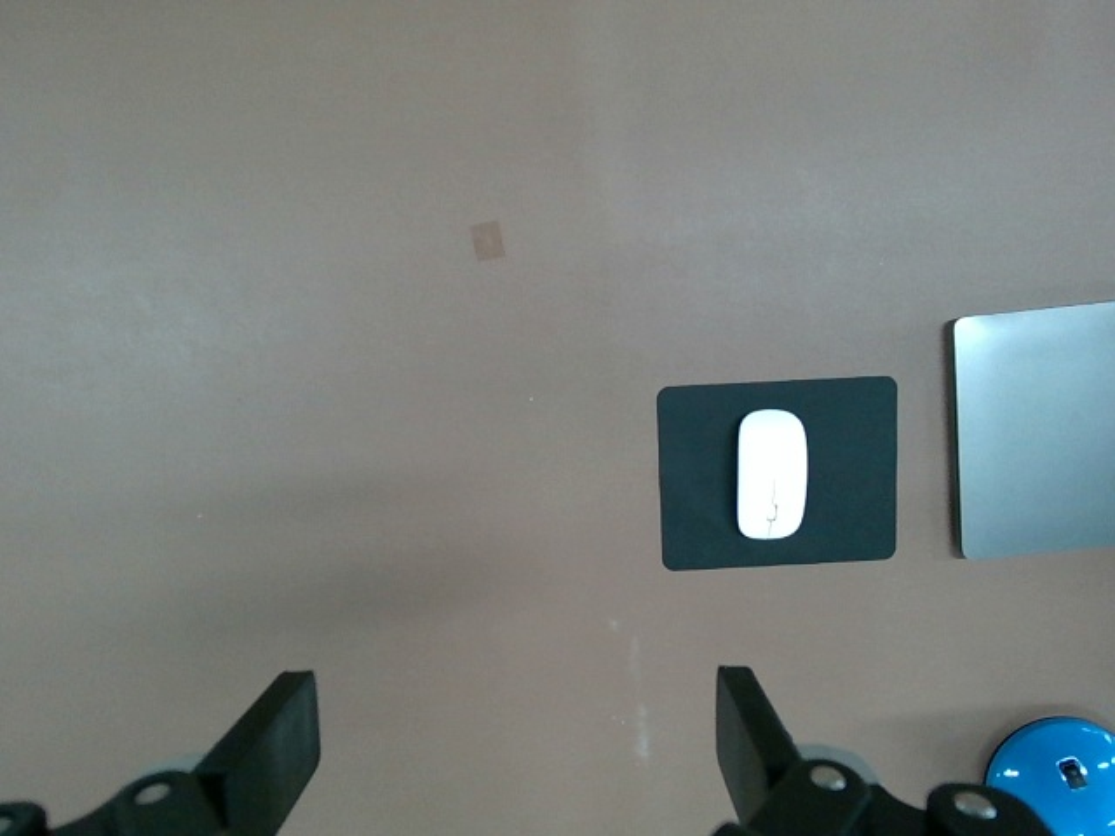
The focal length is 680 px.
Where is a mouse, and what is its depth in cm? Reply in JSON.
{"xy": [770, 474], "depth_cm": 57.0}
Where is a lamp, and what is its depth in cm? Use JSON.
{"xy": [1053, 777], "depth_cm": 59.7}
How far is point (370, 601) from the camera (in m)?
0.598
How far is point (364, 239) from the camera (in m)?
0.560
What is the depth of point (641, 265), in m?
0.564
